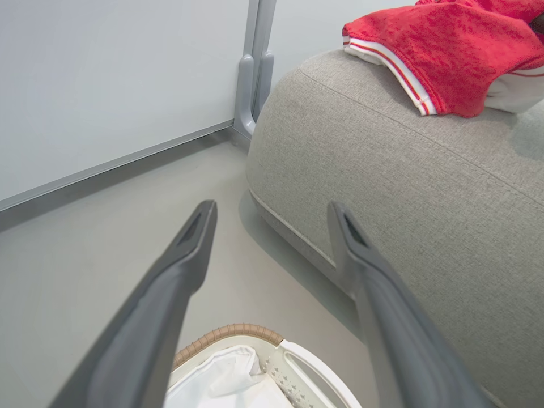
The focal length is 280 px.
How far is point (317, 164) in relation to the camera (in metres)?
0.353

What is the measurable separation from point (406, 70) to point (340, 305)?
38.0 cm

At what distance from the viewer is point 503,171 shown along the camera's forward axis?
0.866 ft

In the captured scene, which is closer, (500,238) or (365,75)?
(500,238)

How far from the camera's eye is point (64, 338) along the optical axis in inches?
14.57

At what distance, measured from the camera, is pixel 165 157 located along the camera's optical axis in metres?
0.667

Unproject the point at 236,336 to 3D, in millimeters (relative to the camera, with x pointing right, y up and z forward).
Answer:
(-37, -137, 289)

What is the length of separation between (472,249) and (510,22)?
213 mm

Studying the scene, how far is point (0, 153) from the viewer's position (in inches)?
14.63

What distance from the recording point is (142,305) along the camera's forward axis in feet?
0.208

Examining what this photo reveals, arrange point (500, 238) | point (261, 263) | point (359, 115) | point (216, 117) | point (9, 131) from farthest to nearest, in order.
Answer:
point (216, 117) → point (261, 263) → point (9, 131) → point (359, 115) → point (500, 238)

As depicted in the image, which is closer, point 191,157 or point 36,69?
point 36,69

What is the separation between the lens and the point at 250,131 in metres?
0.695

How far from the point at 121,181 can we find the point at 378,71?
0.534 metres

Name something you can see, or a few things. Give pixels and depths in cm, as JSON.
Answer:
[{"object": "pale wall panel", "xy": [43, 85], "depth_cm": 36.3}, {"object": "basket", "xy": [309, 368], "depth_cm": 27.5}, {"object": "grey post", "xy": [255, 74], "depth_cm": 66.1}, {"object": "seat", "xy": [411, 199], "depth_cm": 29.5}]

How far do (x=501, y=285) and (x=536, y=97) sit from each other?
7.73 inches

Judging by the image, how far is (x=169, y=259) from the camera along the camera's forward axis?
0.251 feet

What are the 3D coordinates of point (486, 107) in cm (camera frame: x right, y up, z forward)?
(24.5, 11.0, 30.8)
